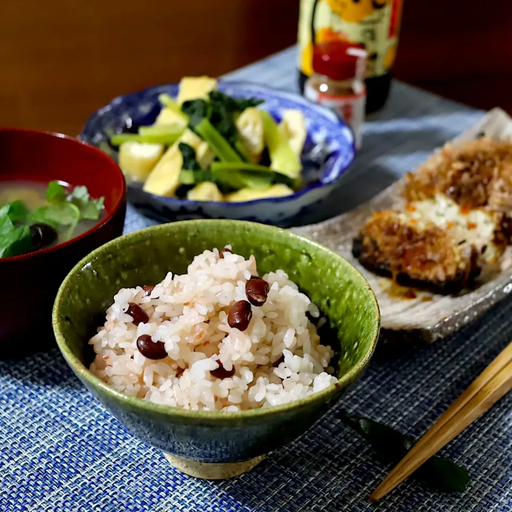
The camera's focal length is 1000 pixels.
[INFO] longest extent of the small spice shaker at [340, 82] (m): 0.071
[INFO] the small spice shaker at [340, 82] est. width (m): 0.040
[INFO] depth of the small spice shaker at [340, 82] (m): 0.641
